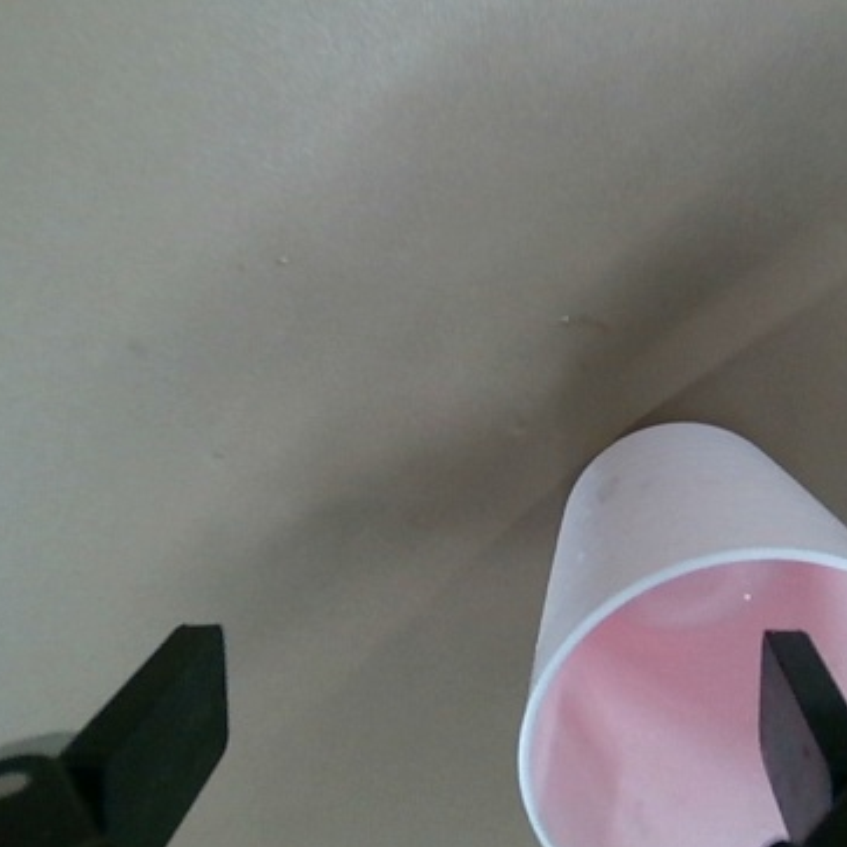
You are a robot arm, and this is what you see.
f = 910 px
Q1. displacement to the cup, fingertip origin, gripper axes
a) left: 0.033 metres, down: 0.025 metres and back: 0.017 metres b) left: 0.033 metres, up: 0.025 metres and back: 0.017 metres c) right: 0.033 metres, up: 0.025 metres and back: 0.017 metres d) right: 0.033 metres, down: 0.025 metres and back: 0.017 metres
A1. c

